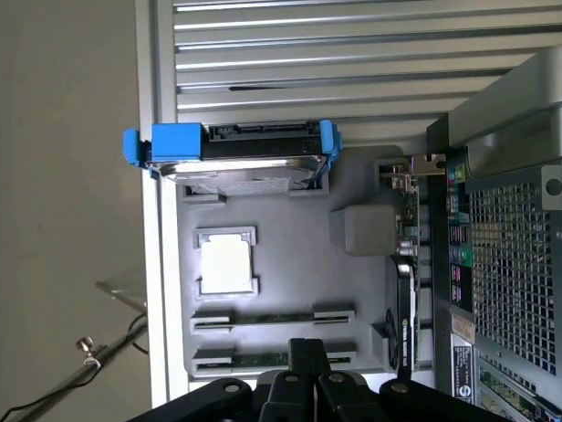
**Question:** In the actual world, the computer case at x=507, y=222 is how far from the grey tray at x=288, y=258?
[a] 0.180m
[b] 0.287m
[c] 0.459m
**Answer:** [a] 0.180m

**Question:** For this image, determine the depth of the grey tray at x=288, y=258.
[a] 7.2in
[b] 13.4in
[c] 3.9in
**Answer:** [b] 13.4in

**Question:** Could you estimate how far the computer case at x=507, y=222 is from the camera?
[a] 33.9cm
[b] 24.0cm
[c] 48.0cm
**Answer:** [b] 24.0cm

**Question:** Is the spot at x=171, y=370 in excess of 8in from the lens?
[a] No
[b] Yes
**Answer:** [b] Yes

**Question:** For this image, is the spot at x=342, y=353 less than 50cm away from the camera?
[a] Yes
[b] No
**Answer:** [a] Yes

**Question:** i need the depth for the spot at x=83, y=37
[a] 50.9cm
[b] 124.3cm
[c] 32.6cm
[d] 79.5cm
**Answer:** [b] 124.3cm

